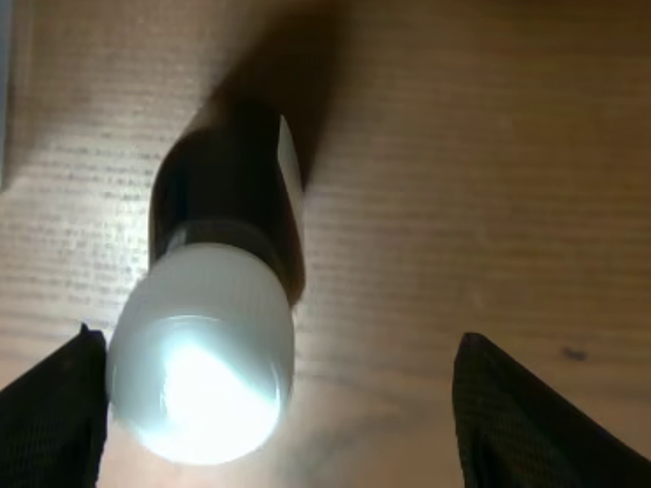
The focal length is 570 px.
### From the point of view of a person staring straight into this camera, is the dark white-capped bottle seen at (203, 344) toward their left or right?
right

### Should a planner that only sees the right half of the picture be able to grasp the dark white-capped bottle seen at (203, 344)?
no

